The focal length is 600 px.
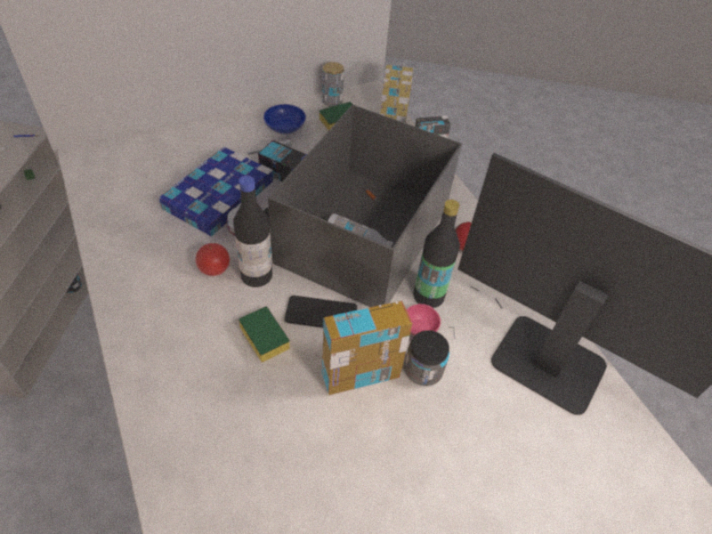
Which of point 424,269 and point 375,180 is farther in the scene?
point 375,180

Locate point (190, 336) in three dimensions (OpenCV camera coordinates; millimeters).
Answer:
(-363, 153, 1307)

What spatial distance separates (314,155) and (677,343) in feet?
2.817

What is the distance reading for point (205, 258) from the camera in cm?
136.6

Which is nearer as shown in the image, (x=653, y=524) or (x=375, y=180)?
(x=653, y=524)

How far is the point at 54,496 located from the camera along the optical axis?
1.983 m

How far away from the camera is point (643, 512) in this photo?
3.681 feet

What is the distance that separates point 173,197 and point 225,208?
14.1 centimetres

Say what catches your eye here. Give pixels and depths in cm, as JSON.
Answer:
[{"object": "can", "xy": [333, 84], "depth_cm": 181.0}, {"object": "box", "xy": [396, 92], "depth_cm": 168.2}, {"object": "sponge", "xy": [264, 334], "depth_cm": 128.2}, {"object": "bottle", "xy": [438, 259], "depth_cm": 126.3}]

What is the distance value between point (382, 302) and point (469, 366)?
238mm

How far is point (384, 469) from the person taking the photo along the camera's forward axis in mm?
1144

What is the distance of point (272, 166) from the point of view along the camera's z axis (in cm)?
161.8

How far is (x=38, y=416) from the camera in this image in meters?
2.157

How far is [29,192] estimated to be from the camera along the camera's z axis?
6.763 feet

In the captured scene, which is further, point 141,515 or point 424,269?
point 424,269

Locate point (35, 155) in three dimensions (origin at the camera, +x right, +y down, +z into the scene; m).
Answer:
(-1.164, -0.405, 2.166)

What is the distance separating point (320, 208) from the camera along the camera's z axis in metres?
1.581

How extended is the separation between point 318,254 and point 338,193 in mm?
332
